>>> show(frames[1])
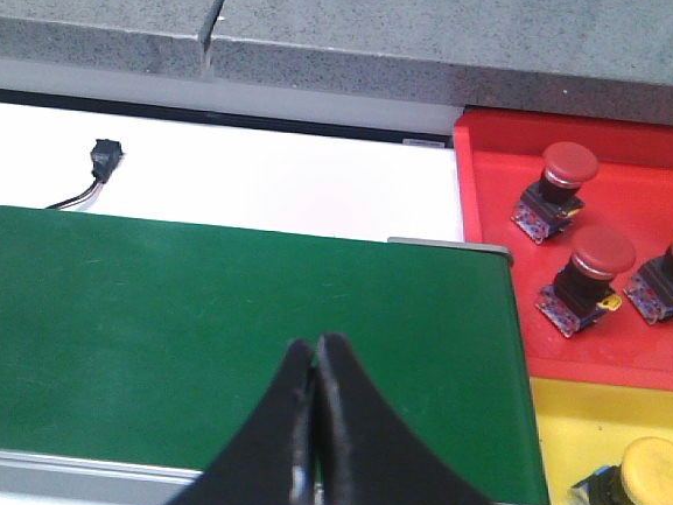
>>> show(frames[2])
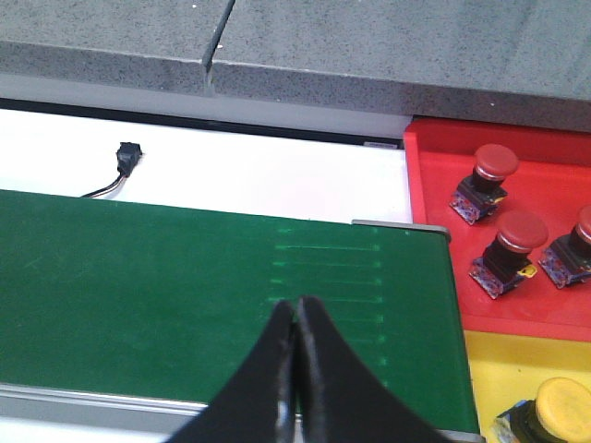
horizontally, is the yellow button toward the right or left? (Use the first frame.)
Right.
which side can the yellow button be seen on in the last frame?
Right.
